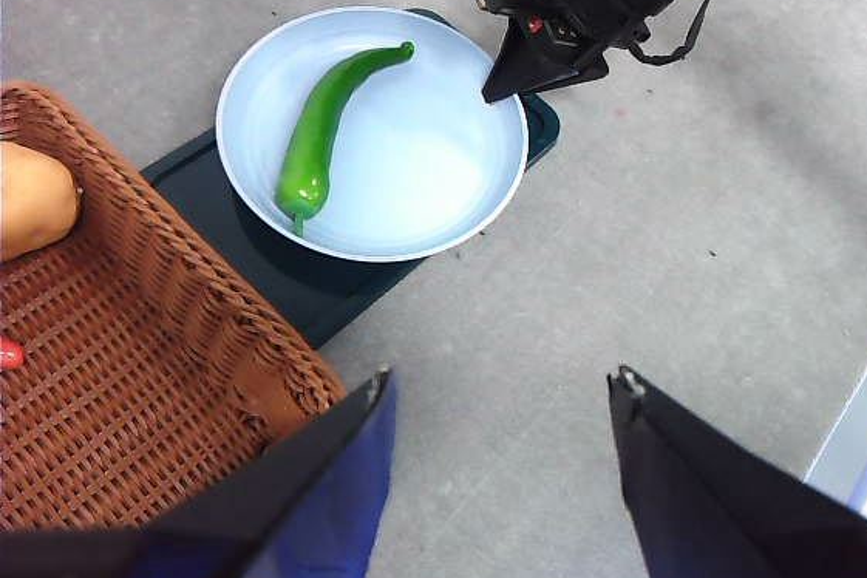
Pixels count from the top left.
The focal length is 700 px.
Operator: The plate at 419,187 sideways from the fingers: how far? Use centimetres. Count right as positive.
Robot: -6
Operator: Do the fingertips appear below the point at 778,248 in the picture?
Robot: yes
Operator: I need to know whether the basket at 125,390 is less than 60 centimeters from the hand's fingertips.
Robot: yes
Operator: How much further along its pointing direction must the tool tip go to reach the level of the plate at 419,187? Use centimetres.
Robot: 35
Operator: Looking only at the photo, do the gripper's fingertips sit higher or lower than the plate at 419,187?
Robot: lower
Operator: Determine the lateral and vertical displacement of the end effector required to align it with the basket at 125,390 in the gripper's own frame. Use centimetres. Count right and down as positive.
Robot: (-20, 13)
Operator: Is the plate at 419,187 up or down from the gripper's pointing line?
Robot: down
